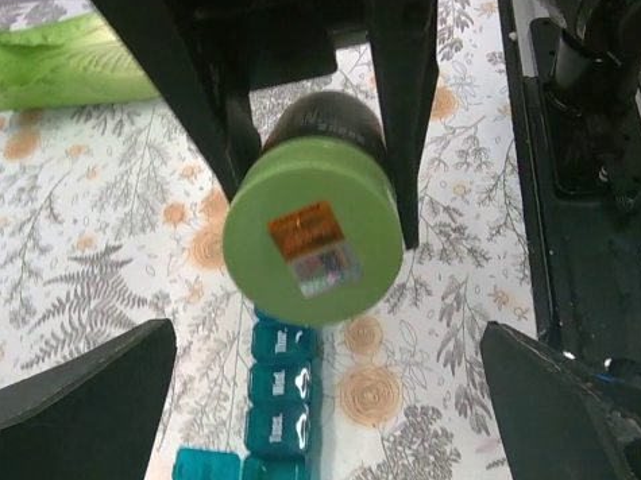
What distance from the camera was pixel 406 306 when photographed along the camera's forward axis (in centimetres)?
36.3

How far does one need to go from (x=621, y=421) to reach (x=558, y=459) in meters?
0.02

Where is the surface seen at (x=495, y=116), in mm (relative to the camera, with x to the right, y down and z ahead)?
(146, -102, 440)

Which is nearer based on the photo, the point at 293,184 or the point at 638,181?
the point at 293,184

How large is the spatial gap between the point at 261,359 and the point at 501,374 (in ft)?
0.75

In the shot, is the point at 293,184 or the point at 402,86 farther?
the point at 402,86

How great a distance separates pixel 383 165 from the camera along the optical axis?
0.543 feet

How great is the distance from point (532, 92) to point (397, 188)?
0.32 m

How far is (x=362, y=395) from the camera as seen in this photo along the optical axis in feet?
1.10

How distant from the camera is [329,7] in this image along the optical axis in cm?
18.5

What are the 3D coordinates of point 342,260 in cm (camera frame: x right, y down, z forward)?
(0.6, 0.6, 14.3)

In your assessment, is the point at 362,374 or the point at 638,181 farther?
the point at 638,181

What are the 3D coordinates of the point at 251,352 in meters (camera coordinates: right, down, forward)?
(-0.045, 0.074, 0.343)

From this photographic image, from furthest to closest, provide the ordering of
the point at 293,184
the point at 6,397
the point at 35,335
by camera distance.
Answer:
the point at 35,335 > the point at 293,184 > the point at 6,397

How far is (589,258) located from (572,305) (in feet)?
0.13

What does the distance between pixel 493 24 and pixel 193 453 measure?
44.9 cm

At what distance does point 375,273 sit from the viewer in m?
0.14

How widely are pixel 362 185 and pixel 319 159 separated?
0.51 inches

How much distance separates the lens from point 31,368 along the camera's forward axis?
0.39 m

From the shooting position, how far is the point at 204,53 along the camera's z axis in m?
0.17

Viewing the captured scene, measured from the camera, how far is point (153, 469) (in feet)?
1.10

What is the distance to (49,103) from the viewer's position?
0.53 meters

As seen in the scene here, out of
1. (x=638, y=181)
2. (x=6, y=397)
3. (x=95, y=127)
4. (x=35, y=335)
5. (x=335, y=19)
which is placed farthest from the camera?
(x=95, y=127)
